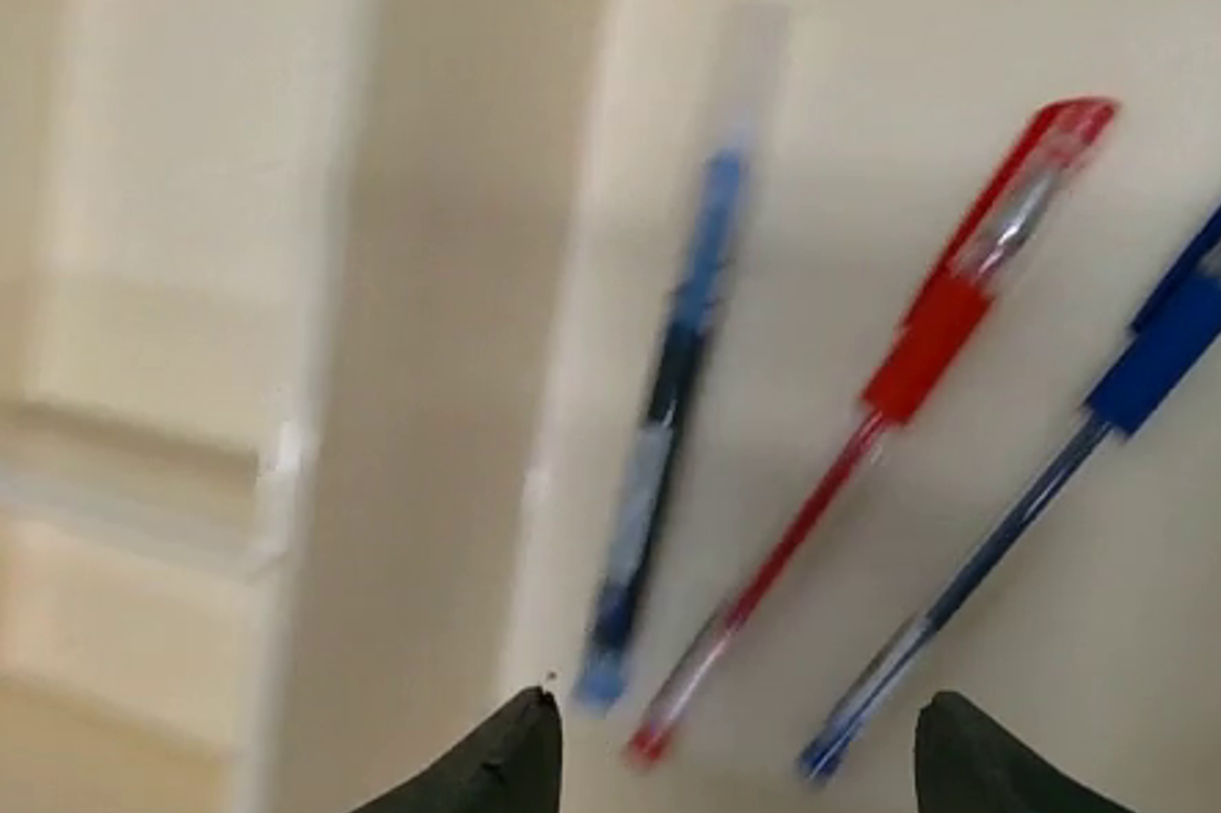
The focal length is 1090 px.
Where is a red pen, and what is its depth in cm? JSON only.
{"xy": [894, 406], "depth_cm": 20.0}
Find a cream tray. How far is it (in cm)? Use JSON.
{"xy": [447, 299], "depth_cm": 19.9}
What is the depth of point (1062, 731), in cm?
19.4
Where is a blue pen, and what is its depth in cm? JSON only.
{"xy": [668, 392], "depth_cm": 21.4}
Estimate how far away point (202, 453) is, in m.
0.261
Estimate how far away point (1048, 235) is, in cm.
19.0
